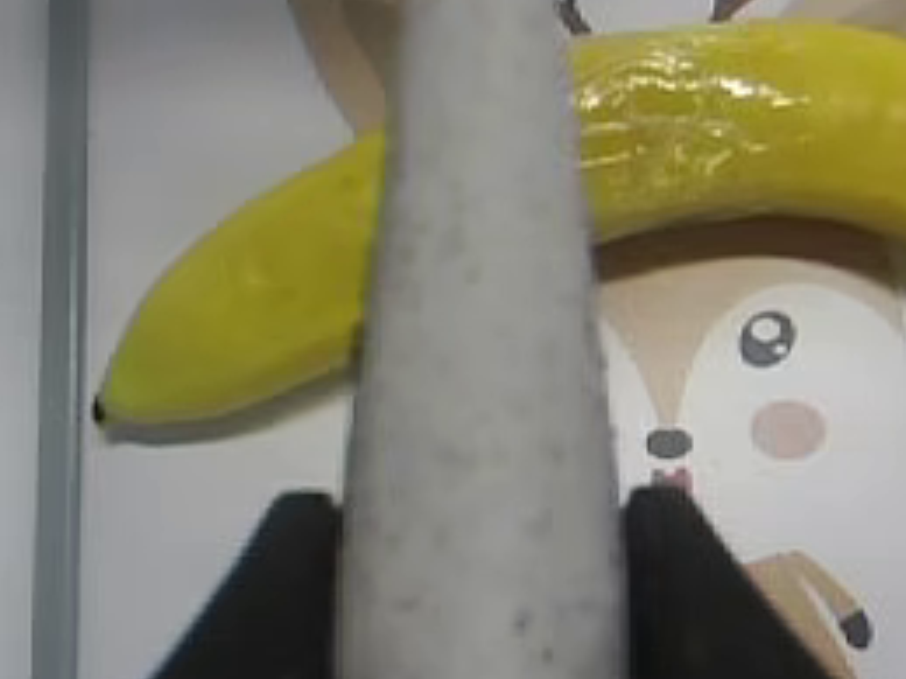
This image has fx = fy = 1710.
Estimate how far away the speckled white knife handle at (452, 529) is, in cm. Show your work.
Real size ≈ 1.7 cm
Edges: (343, 529), (619, 531)
Apparent size = √((619 − 343)² + (531 − 529)²) = 276 px
Depth = focal length × real size / apparent size = 1710 × 1.7 / 276 = 10.5 cm
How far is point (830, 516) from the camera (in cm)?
31.0
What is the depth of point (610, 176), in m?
0.29
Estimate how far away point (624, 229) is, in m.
0.30
